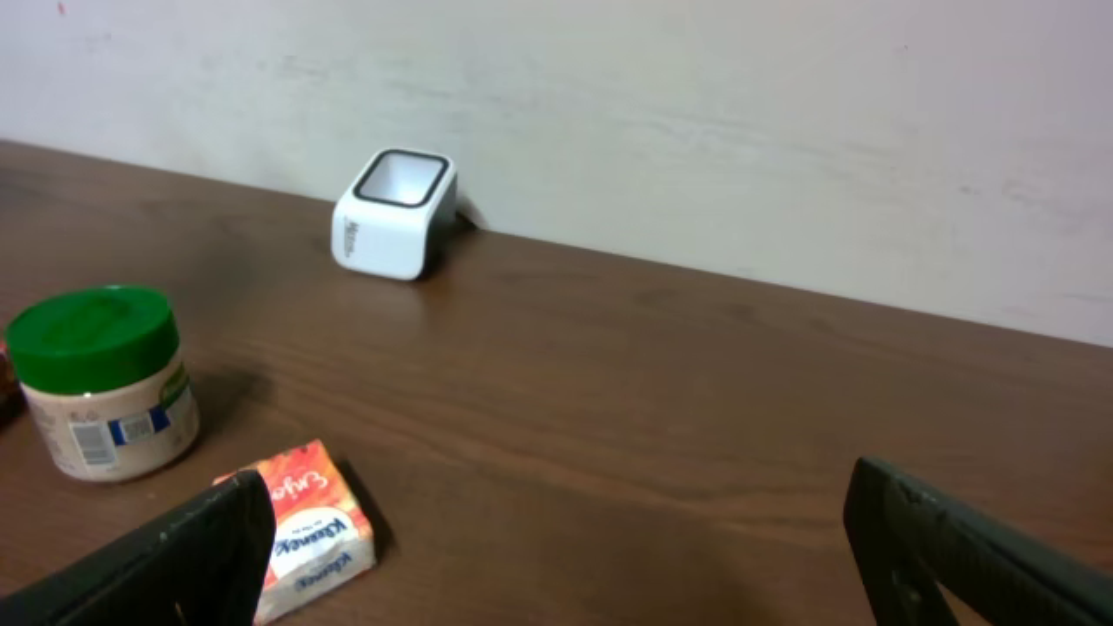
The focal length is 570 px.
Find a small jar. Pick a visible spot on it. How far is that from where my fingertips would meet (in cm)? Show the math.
Where the fingertips would meet: pixel (550, 518), depth ~ 9.5 cm
Small jar: pixel (94, 355), depth ~ 24.9 cm
Ahead = object depth - fingertip depth = 24.9 - 9.5 = 15.4 cm
Right of the fingertips ~ -20.4 cm
Down from the fingertips ~ -1.5 cm
Total distance = sqrt(ahead**2 + right**2 + down**2) = sqrt(15.4**2 + (-20.4)**2 + (-1.5)**2) = 25.6 cm
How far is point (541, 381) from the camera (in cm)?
40.2
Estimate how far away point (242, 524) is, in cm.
8.5
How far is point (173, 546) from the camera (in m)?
0.07
